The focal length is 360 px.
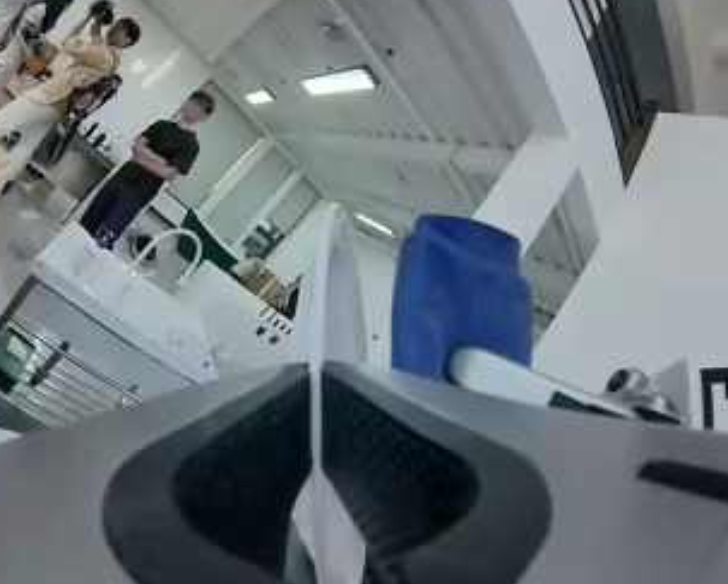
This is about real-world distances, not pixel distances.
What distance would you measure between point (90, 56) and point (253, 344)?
2945 mm

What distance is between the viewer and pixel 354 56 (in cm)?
267.6

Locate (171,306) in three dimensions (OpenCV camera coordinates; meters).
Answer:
(-0.777, 0.088, 1.385)

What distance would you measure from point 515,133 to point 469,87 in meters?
0.46

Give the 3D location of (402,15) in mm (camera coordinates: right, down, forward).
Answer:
(307, -1748, 1905)

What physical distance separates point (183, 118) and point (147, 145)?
318 mm

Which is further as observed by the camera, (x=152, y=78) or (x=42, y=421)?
(x=152, y=78)

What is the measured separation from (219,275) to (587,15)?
12.502 feet

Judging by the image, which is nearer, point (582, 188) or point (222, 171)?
point (582, 188)

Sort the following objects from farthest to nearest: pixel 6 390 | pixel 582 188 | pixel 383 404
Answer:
pixel 582 188 → pixel 6 390 → pixel 383 404

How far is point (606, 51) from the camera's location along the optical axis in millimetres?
1970

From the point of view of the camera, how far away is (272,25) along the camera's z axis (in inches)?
116.66

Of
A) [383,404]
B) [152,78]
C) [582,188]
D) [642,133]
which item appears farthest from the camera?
[152,78]

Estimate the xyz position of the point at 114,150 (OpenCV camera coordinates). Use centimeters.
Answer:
(-222.1, -116.9, 258.0)

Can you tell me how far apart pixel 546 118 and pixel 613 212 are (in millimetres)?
1090

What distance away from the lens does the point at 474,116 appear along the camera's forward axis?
246.7 centimetres

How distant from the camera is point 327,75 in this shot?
8.492 feet

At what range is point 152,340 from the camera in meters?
1.05

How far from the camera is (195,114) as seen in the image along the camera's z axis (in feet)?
6.91

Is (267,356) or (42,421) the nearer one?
(42,421)

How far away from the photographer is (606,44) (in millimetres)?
1942

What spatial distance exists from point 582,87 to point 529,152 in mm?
468

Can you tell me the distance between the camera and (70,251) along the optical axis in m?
0.94
